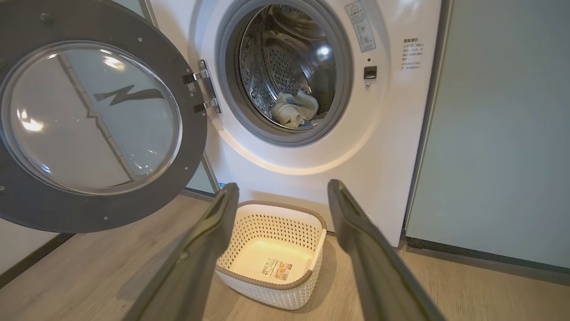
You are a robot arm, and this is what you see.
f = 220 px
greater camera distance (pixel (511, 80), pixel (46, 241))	pixel (46, 241)
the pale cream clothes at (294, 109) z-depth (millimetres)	685
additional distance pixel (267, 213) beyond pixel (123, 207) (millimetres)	193
